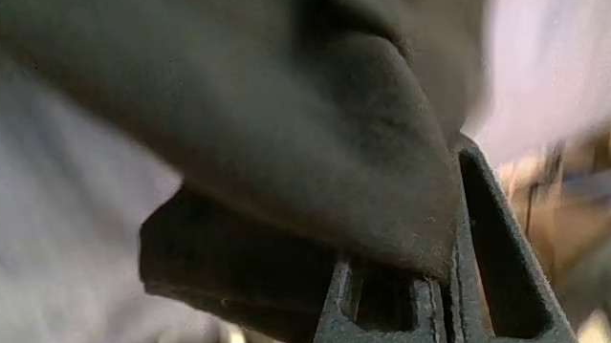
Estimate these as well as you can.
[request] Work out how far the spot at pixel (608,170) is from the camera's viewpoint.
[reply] I'd estimate 130 centimeters.
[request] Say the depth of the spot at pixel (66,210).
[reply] 20 centimeters, roughly.
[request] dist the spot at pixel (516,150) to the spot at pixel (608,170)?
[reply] About 105 centimeters apart.
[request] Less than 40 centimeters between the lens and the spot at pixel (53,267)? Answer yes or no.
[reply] Yes
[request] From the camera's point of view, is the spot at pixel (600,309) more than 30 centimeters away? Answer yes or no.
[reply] Yes
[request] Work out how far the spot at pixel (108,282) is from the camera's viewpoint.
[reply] It's 22 centimeters away.
